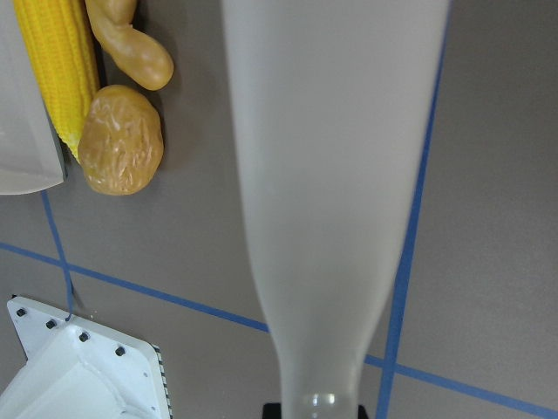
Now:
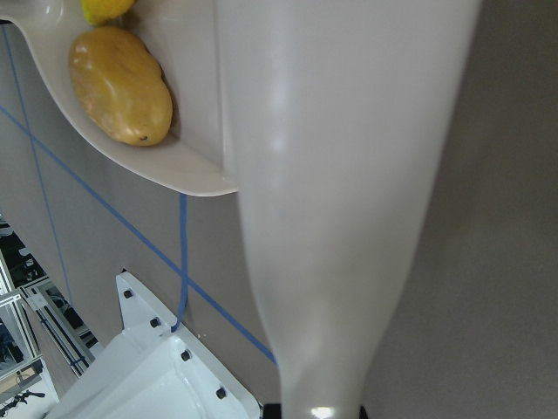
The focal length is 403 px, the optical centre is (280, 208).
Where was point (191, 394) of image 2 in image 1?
[100, 378]
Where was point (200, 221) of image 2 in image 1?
[61, 203]
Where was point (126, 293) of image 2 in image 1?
[19, 312]
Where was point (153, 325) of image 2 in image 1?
[50, 326]
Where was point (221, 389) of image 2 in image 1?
[120, 348]
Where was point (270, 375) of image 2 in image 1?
[151, 309]
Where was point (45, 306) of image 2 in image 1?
out of view
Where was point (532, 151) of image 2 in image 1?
[203, 51]
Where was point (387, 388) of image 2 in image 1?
[213, 254]
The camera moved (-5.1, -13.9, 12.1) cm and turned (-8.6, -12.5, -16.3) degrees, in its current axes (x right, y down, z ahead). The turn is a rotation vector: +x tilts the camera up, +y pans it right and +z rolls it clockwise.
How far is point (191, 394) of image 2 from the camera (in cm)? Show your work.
Match in image 1: (100, 378)
Lens distortion: small
Corrected for the turn = (100, 378) rotated by (8.6, 12.5, 16.3) degrees = (174, 263)
Parallax in y = 263 − 394 = -131 px
Pixels from centre = 263 − 208 = 55 px
Depth = (focal length × move down − pixels from centre × move ahead) / parallax = (403 × (-13.9) − 55 × 12.1) / (-131) = (-5601.7 − 665.5) / (-131) = -6267.2 / (-131) = 47.8 cm
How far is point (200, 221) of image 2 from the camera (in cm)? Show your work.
Match in image 1: (61, 203)
Lens distortion: small
Corrected for the turn = (61, 203) rotated by (8.6, 12.5, 16.3) degrees = (177, 100)
Parallax in y = 100 − 221 = -121 px
Pixels from centre = 100 − 208 = -108 px
Depth = (focal length × move down − pixels from centre × move ahead) / parallax = (403 × (-13.9) − (-108) × 12.1) / (-121) = (-5601.7 − (-1306.8)) / (-121) = -4294.9 / (-121) = 35.5 cm
